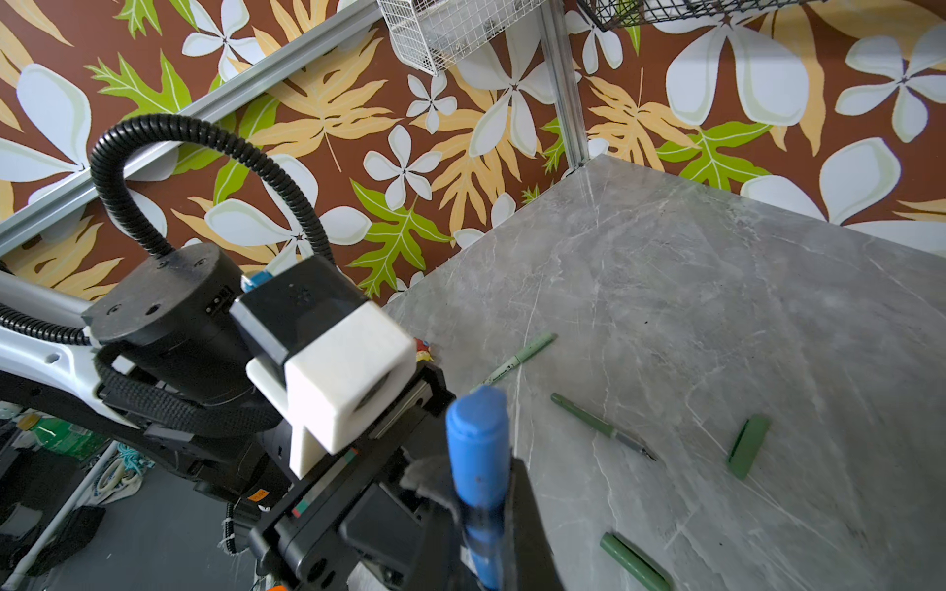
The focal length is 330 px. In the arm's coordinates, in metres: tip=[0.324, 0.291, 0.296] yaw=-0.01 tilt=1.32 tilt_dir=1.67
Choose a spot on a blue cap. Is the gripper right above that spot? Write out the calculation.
Blue cap: pixel (478, 444)
Where the gripper would land: below the picture
Error right in the picture ≈ 0.017 m
Error up in the picture ≈ -0.007 m (as if seen from straight overhead; perspective puts the point's pixel above the landing spot)
Picture right, in the arm's axes = (cos(yaw), sin(yaw)) = (cos(-0.01), sin(-0.01)) = (1.000, -0.010)
Picture up, in the arm's axes = (-sin(yaw), cos(yaw)) = (0.010, 1.000)
Move = error right × picture right + error up × picture up = 0.017 × (1.000, -0.010) + (-0.007) × (0.010, 1.000) = (0.017, -0.007) m
Goal = tip + move = (0.324, 0.291) + (0.017, -0.007) = (0.341, 0.284) m
Length of the move = √(0.017² + (-0.007)²) = 0.018 m
Lined up (within 0.02 m)? 0.018 < 0.02, so yes
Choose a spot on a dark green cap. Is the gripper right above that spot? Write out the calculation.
Dark green cap: pixel (747, 444)
Where the gripper would land: below the picture
Error right in the picture ≈ 0.153 m
Error up in the picture ≈ 0.098 m
Picture right, in the arm's axes = (cos(yaw), sin(yaw)) = (cos(-0.01), sin(-0.01)) = (1.000, -0.010)
Picture up, in the arm's axes = (-sin(yaw), cos(yaw)) = (0.010, 1.000)
Move = error right × picture right + error up × picture up = 0.153 × (1.000, -0.010) + 0.098 × (0.010, 1.000) = (0.154, 0.096) m
Goal = tip + move = (0.324, 0.291) + (0.154, 0.096) = (0.478, 0.387) m
Length of the move = √(0.154² + 0.096²) = 0.181 m
Lined up (within 0.02 m)? 0.181 ≥ 0.02, so no
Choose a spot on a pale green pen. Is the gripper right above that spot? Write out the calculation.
Pale green pen: pixel (516, 358)
Where the gripper would land: below the picture
Error right in the picture ≈ -0.048 m
Error up in the picture ≈ 0.252 m
Picture right, in the arm's axes = (cos(yaw), sin(yaw)) = (cos(-0.01), sin(-0.01)) = (1.000, -0.010)
Picture up, in the arm's axes = (-sin(yaw), cos(yaw)) = (0.010, 1.000)
Move = error right × picture right + error up × picture up = -0.048 × (1.000, -0.010) + 0.252 × (0.010, 1.000) = (-0.045, 0.252) m
Goal = tip + move = (0.324, 0.291) + (-0.045, 0.252) = (0.279, 0.543) m
Length of the move = √((-0.045)² + 0.252²) = 0.256 m
Lined up (within 0.02 m)? 0.256 ≥ 0.02, so no
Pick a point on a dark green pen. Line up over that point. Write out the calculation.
Dark green pen: pixel (599, 425)
Where the gripper would land: below the picture
Error right in the picture ≈ 0.035 m
Error up in the picture ≈ 0.141 m
Picture right, in the arm's axes = (cos(yaw), sin(yaw)) = (cos(-0.01), sin(-0.01)) = (1.000, -0.010)
Picture up, in the arm's axes = (-sin(yaw), cos(yaw)) = (0.010, 1.000)
Move = error right × picture right + error up × picture up = 0.035 × (1.000, -0.010) + 0.141 × (0.010, 1.000) = (0.036, 0.141) m
Goal = tip + move = (0.324, 0.291) + (0.036, 0.141) = (0.360, 0.432) m
Length of the move = √(0.036² + 0.141²) = 0.146 m
Lined up before the move (within 0.02 m)? 0.146 ≥ 0.02, so no
